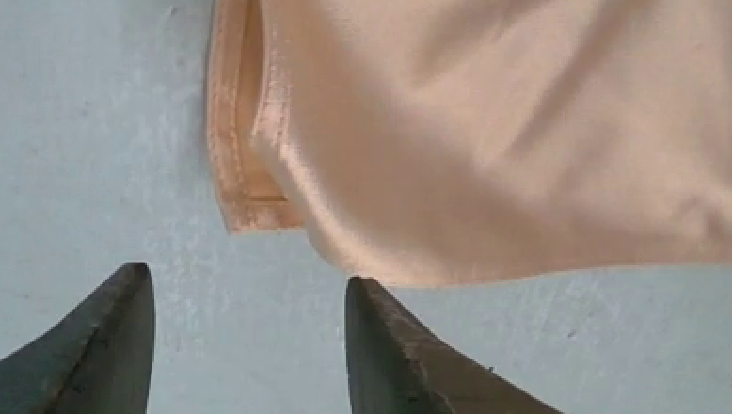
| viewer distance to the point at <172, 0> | 0.179 metres |
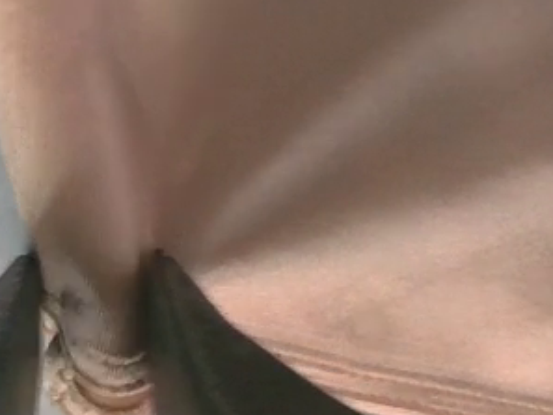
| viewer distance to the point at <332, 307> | 0.165 metres |
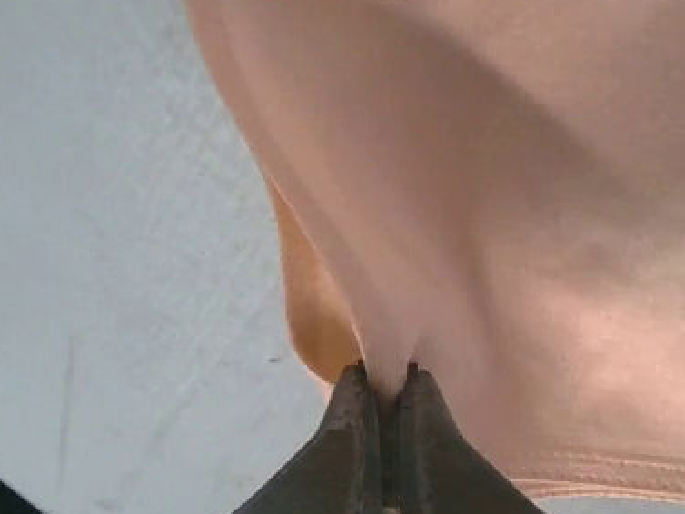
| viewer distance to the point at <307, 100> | 0.164 metres |
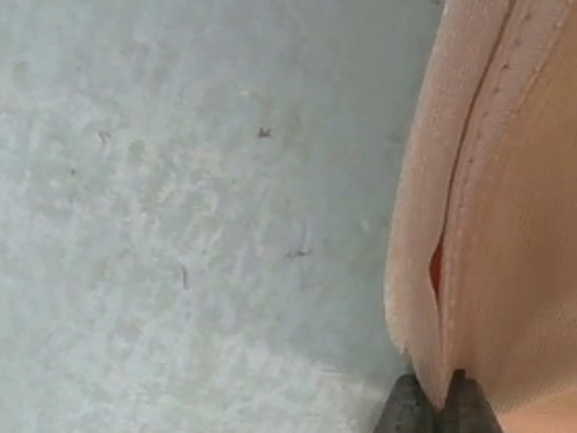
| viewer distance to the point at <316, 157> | 0.133 metres |
